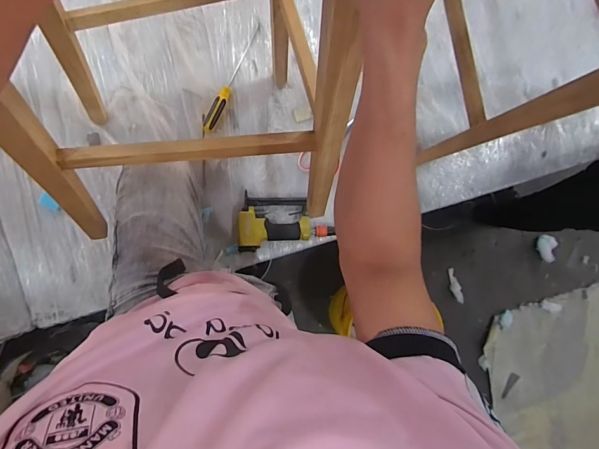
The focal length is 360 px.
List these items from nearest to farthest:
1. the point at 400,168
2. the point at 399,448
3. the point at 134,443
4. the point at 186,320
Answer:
the point at 134,443 → the point at 399,448 → the point at 400,168 → the point at 186,320

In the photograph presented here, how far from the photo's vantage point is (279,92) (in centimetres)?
86.9

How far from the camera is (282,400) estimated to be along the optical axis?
244mm

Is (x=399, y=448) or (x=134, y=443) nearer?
(x=134, y=443)

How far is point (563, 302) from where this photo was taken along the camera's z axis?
1.67 m

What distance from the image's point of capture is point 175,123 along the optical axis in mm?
825

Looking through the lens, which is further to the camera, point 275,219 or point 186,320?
point 275,219

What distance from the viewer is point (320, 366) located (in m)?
0.29

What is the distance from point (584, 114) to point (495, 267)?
803mm

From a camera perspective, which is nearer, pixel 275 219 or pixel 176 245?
pixel 176 245

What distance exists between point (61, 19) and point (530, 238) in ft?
5.85

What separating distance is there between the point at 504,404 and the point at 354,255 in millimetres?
1716

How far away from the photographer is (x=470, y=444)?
227 millimetres

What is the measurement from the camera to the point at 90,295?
79.3 cm

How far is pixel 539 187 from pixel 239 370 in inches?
59.34

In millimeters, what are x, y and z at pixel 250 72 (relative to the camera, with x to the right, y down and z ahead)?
(-119, -362, 855)

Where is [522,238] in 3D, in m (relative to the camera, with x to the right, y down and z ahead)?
(0.961, 0.059, 1.621)

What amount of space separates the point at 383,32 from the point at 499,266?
5.375ft

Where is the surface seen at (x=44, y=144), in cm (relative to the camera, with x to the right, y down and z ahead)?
(-32.8, -10.3, 44.9)

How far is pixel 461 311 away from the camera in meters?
1.58

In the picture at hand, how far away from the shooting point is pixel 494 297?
5.326 feet

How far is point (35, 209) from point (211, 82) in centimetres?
48.7

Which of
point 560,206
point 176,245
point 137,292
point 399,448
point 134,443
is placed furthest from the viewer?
point 560,206
